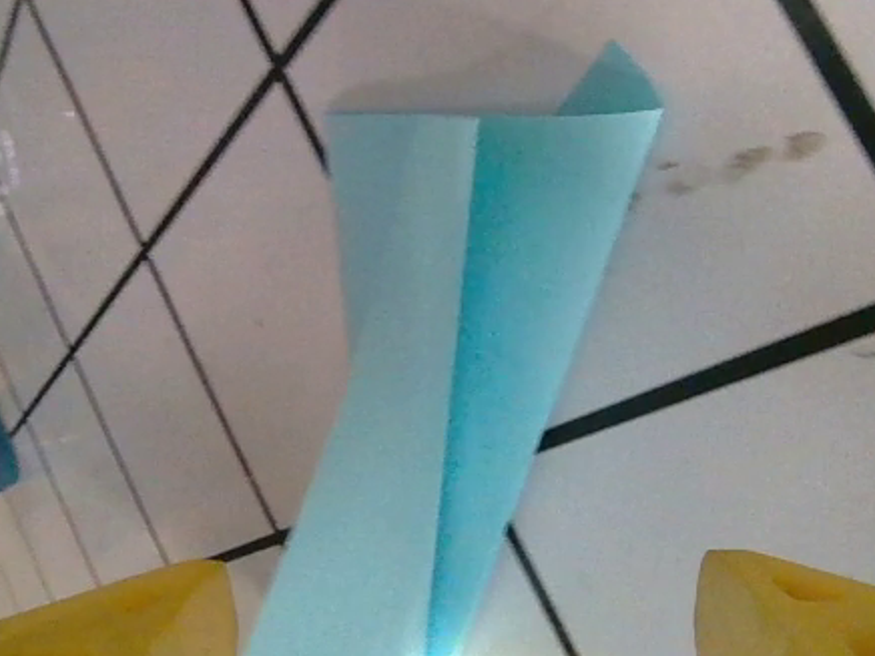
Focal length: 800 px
- Does the gripper's pointing line miss the paper at (476, 219) by more than 0.4 inches?
= yes
- Would the fingertips stop short of the paper at (476, 219) with the gripper advancing 3.9 inches?
= no
